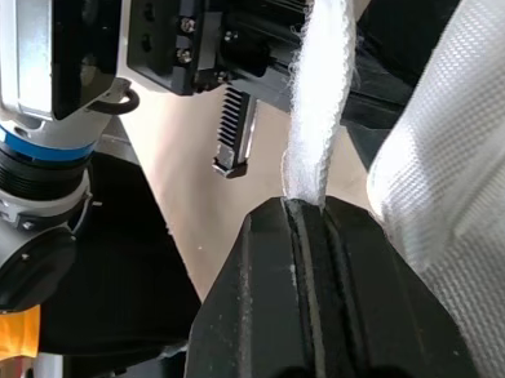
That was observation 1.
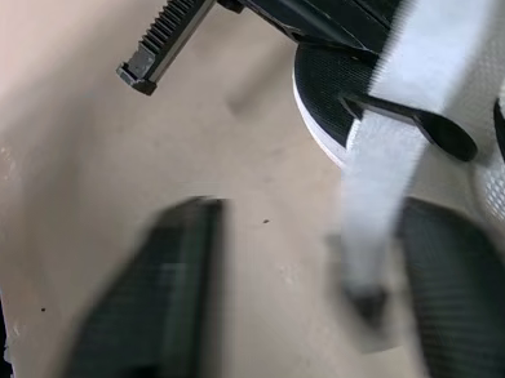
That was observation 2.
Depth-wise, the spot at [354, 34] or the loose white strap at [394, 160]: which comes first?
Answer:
loose white strap at [394, 160]
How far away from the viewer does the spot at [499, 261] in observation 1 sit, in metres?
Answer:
0.077
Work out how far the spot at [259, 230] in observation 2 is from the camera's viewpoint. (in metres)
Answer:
0.171
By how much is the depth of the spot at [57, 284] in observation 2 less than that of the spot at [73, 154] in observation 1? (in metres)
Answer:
0.062
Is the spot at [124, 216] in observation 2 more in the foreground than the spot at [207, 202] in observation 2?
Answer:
No.
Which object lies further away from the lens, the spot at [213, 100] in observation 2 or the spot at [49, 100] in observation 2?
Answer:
spot at [49, 100] in observation 2
